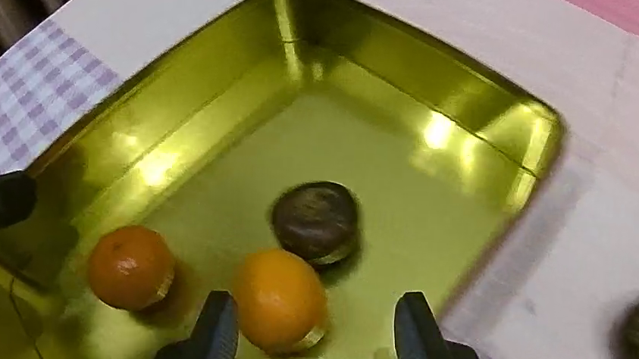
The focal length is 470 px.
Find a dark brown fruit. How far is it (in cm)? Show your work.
Position in the image: (316, 220)
Opposite edges: (271, 228), (359, 224)
Apparent size = √((359 - 271)² + (228 - 224)²) = 88 px
Actual size ≈ 3.6 cm
Distance = focal length × actual size / apparent size = 470 × 3.6 / 88 = 19.2 cm
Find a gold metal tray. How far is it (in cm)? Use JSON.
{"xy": [470, 95], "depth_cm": 20.8}
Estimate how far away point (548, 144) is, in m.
0.180
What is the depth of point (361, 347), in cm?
18.3
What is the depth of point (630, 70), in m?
0.242
